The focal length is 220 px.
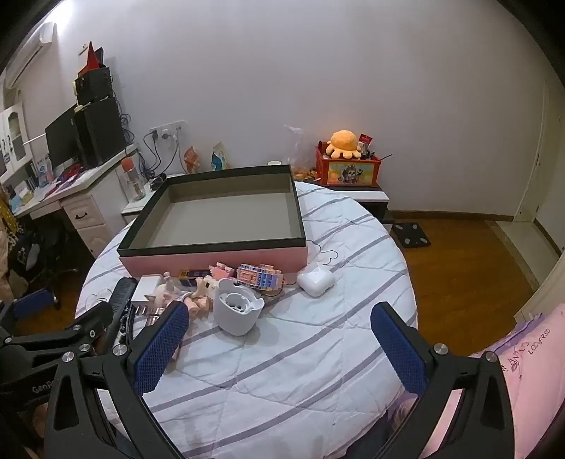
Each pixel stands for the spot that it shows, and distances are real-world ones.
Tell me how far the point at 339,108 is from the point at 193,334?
125.2cm

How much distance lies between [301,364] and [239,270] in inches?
5.09

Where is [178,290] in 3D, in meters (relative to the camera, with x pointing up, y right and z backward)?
(-0.062, -0.127, -0.254)

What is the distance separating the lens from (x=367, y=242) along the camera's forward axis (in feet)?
1.09

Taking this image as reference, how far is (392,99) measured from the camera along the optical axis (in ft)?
3.12

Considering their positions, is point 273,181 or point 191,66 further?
point 191,66

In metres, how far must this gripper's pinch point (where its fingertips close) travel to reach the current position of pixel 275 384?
0.12

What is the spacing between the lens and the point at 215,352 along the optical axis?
214 mm

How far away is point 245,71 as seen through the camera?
890 millimetres

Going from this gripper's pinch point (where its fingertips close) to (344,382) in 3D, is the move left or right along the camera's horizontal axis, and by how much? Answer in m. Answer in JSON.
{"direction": "right", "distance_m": 0.065}

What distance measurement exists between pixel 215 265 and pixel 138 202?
3.574 ft

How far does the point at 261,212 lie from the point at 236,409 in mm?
326

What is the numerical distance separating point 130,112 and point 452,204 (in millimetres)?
2541

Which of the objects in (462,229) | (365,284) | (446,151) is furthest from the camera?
(462,229)

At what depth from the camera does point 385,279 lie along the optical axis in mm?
274

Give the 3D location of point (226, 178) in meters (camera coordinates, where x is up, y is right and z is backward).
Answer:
(0.137, -0.111, -0.443)

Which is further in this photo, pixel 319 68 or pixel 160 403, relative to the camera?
pixel 319 68

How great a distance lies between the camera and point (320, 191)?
0.45 meters

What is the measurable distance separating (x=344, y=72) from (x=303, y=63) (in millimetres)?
227

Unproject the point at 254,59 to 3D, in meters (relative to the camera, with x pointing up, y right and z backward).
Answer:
(0.964, -0.124, -0.842)

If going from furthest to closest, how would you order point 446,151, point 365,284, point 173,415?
point 446,151 > point 365,284 > point 173,415

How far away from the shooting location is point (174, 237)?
363 mm

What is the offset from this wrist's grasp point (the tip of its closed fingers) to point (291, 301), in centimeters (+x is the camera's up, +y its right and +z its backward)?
(-3.7, 1.5, -13.4)

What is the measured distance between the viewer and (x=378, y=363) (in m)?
0.19

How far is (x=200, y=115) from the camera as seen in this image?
3.429ft

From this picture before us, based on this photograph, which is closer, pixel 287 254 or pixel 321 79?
pixel 287 254

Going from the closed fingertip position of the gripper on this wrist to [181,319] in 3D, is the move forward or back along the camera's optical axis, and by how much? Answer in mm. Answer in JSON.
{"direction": "back", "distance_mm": 31}
